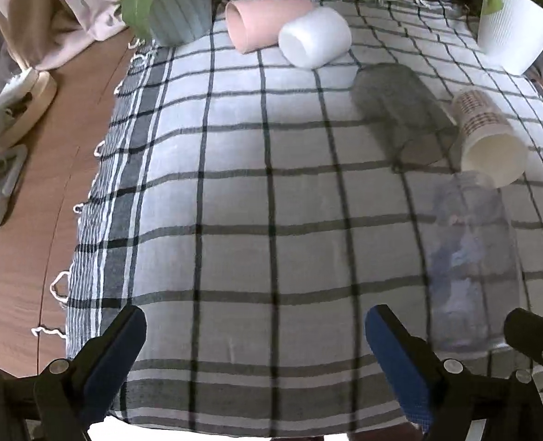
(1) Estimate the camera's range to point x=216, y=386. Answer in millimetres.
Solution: approximately 177 mm
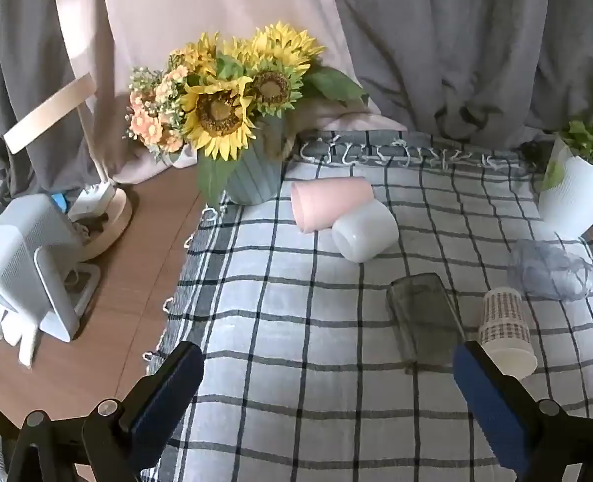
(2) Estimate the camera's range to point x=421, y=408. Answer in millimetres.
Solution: approximately 259 mm
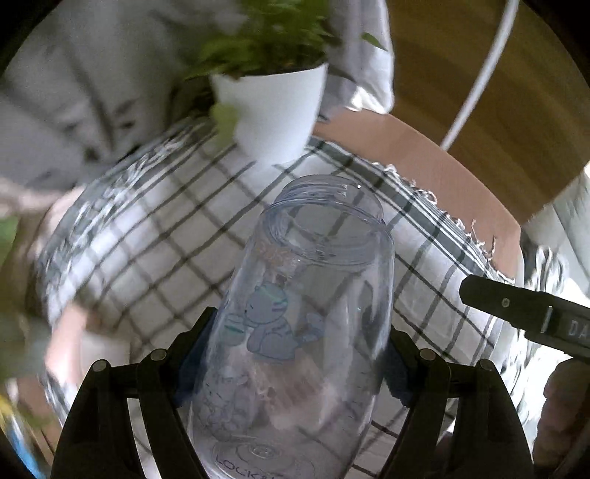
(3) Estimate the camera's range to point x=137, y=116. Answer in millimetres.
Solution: approximately 224 mm
